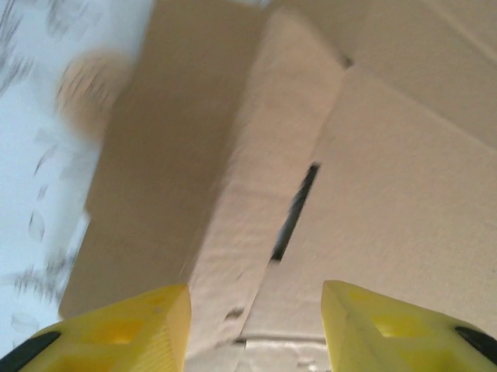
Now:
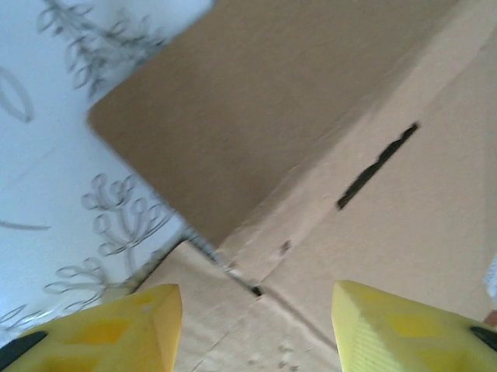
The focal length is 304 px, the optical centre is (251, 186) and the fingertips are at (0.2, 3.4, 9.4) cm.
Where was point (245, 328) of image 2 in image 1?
[247, 366]
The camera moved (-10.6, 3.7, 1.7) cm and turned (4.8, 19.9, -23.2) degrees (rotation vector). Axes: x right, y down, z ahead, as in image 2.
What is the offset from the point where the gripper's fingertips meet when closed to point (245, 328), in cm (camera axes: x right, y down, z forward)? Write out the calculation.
Match in image 1: (247, 366)
Lens distortion: small
Without the rotation = (247, 366) rotated by (-4.8, -19.9, 23.2) degrees = (43, 383)
Shift in x = 43 − 245 = -202 px
Pixels from centre = 43 − 251 = -208 px
Depth = (focal length × move right − pixels from centre × move ahead) / shift = (304 × (-10.6) − (-208) × 1.7) / (-202) = (-3222.4 − (-353.6)) / (-202) = -2868.8 / (-202) = 14.2 cm
Right of the camera = (x − centre x) × depth / focal length = (245 − 251) × 14.2 / 304 = -0.3 cm
Down from the camera = (y − centre y) × depth / focal length = (328 − 186) × 14.2 / 304 = 6.6 cm
From the fingertips = (right, down, depth) − fingertips = (-0.3, 6.6, 14.2) − (0.2, 3.4, 9.4) = (-0.5, 3.2, 4.8) cm
Between the fingers? no
